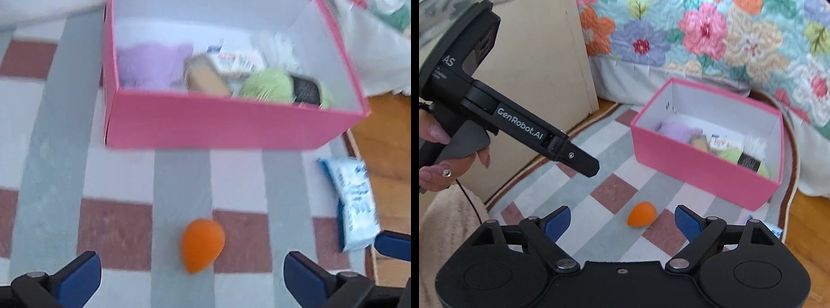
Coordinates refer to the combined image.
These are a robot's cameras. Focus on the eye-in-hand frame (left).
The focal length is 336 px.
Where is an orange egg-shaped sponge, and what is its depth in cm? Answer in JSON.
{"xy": [203, 244], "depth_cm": 30.6}
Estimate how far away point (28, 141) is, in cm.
32.4
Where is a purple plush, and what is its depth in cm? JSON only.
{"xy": [151, 65], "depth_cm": 35.8}
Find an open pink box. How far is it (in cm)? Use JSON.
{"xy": [230, 122], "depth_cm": 32.4}
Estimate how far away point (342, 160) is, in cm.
41.9
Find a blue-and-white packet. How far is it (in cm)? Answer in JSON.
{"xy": [356, 207], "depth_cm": 39.8}
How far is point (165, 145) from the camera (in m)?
0.36
